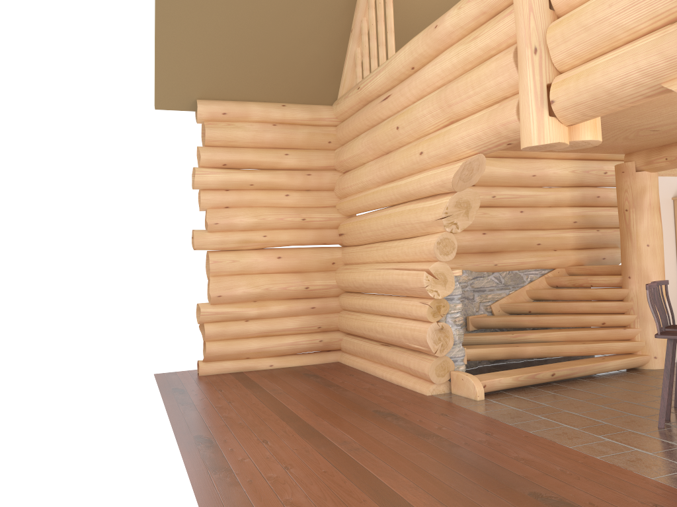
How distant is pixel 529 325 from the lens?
8557mm

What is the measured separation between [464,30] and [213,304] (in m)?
5.53

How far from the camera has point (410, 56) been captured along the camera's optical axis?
24.3 feet

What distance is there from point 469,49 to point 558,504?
447cm

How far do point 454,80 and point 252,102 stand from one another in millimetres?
4175

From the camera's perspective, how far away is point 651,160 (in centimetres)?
796

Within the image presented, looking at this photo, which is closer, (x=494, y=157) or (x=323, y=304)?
(x=494, y=157)

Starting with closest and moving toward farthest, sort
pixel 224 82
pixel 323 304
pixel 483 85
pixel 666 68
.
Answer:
pixel 666 68 < pixel 483 85 < pixel 224 82 < pixel 323 304

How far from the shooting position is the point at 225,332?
9348 mm

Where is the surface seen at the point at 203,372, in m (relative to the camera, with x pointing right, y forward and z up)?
(-2.12, 9.23, -1.88)

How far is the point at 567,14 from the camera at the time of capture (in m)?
4.84

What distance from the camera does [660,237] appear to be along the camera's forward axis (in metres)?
8.24

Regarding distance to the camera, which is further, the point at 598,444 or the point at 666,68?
the point at 598,444

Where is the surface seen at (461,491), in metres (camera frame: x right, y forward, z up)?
(0.87, 4.12, -1.67)

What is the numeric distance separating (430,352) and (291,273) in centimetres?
339

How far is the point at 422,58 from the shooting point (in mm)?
7237

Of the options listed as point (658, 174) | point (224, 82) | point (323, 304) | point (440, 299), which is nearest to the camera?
point (440, 299)

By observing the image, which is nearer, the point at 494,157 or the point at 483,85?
the point at 483,85

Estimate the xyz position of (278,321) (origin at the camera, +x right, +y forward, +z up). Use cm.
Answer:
(-100, 967, -112)

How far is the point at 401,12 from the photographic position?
9445 mm

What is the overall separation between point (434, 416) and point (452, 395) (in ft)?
3.26

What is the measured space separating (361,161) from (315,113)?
1.43m

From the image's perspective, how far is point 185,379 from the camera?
8.99 m
